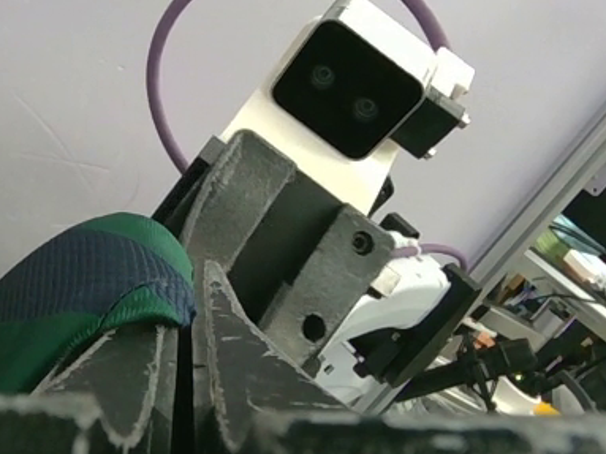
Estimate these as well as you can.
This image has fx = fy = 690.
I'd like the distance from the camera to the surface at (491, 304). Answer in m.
approx. 1.037 m

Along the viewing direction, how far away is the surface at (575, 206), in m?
approx. 0.989 m

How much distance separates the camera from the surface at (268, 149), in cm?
approx. 21.8 cm

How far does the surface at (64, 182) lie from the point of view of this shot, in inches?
approx. 30.7 in

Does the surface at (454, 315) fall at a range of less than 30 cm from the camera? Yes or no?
no

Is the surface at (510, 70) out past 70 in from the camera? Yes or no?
no

